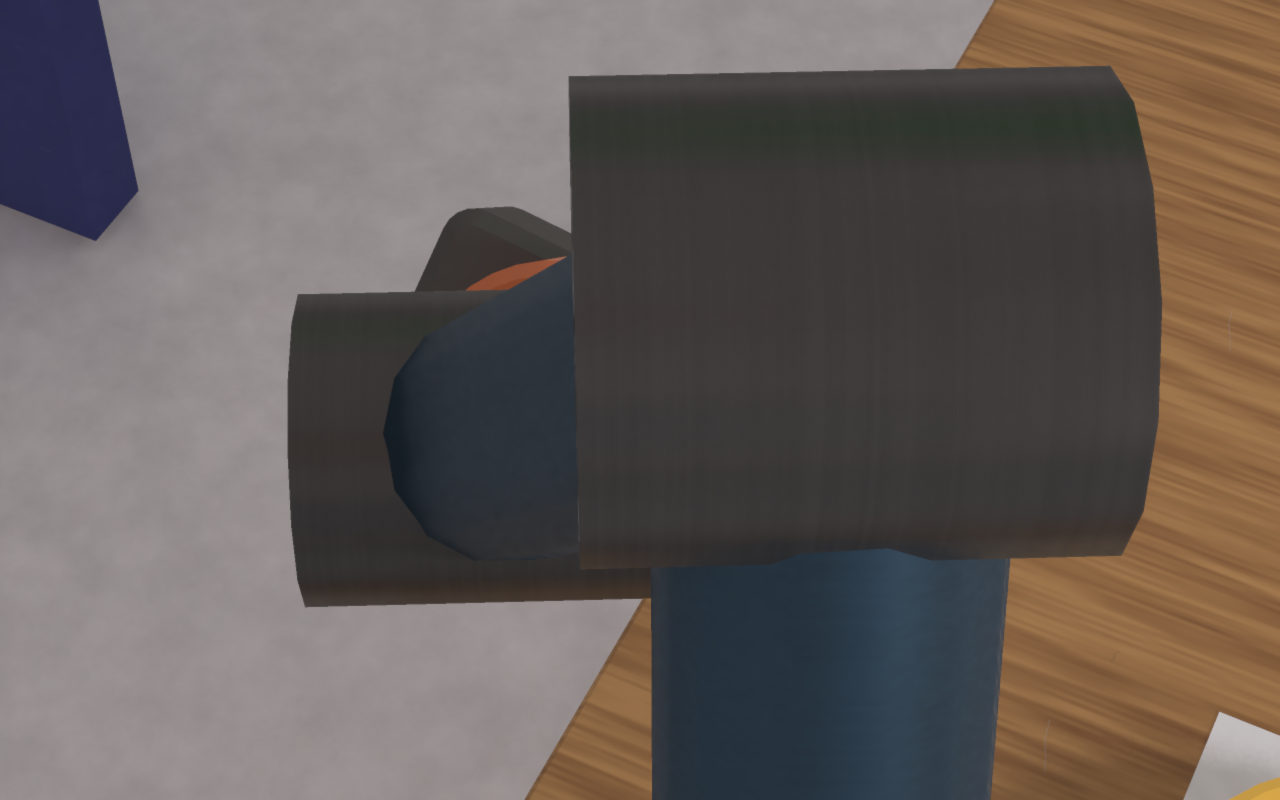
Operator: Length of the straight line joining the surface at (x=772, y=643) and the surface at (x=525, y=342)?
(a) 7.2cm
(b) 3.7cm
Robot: (a) 7.2cm
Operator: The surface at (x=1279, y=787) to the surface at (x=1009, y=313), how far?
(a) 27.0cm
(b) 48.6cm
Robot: (b) 48.6cm
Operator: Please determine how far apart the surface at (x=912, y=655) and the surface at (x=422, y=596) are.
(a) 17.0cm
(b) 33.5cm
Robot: (a) 17.0cm
